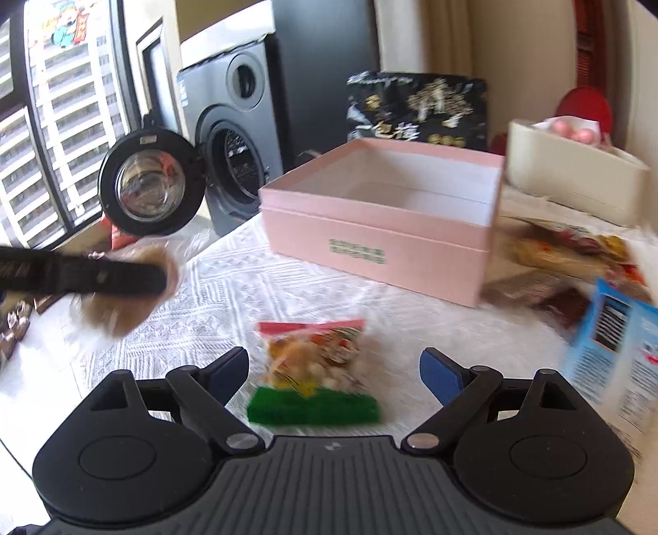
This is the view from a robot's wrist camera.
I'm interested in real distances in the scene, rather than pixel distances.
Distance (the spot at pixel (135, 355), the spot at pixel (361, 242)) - 20.5 cm
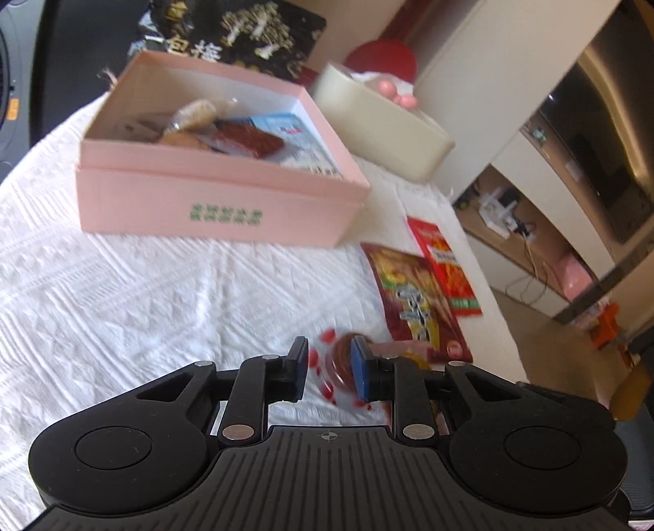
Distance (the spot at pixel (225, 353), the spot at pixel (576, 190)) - 187.5 cm
